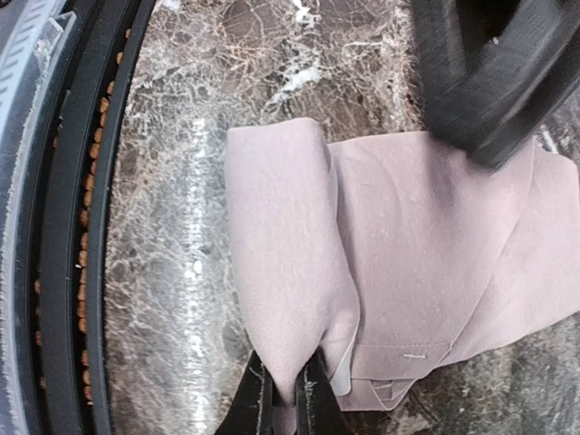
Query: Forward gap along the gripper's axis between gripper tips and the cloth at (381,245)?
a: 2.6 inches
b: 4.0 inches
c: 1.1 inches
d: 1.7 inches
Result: c
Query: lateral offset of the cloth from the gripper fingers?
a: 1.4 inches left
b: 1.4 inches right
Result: b
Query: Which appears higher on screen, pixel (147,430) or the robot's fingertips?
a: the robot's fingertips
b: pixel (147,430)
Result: a
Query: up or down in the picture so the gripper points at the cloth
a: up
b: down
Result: a
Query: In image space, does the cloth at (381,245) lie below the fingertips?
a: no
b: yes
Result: a
